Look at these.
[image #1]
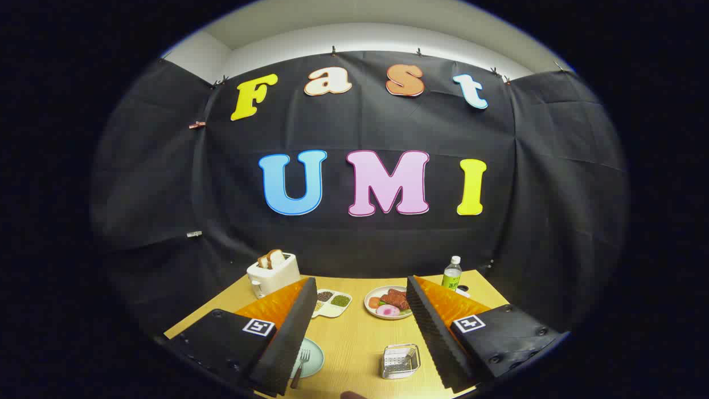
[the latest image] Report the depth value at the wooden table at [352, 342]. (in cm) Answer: 37.1
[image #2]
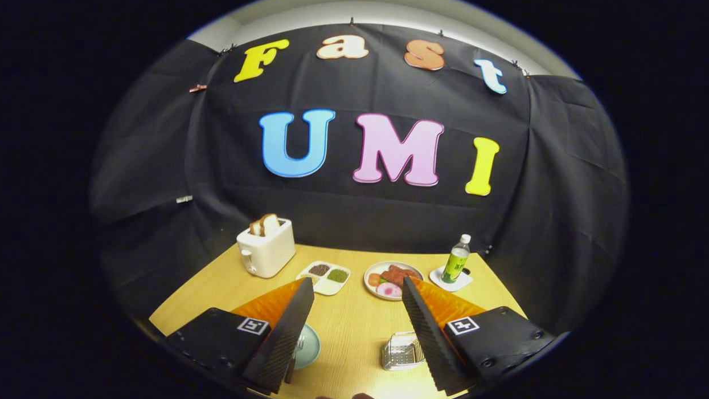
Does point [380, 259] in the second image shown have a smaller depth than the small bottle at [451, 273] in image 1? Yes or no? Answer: No
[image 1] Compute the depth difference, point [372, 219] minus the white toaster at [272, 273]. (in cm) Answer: 24.0
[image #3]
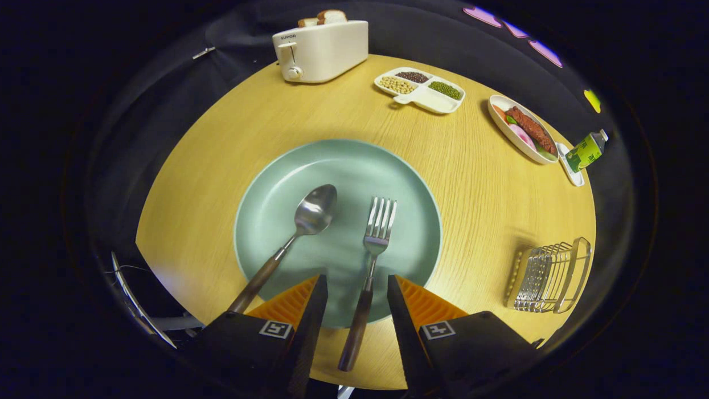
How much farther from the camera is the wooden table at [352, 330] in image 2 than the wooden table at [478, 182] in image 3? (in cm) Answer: 14.5
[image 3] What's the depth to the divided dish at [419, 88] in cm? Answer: 27.1
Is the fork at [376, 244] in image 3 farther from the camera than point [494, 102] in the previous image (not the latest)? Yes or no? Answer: No
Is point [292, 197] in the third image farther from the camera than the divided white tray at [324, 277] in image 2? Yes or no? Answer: No
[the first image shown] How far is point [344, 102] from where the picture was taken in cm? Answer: 76.4
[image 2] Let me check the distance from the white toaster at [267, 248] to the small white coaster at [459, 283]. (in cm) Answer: 66.0
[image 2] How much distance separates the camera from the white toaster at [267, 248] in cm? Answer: 53.5
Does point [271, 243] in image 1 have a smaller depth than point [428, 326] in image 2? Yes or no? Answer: No
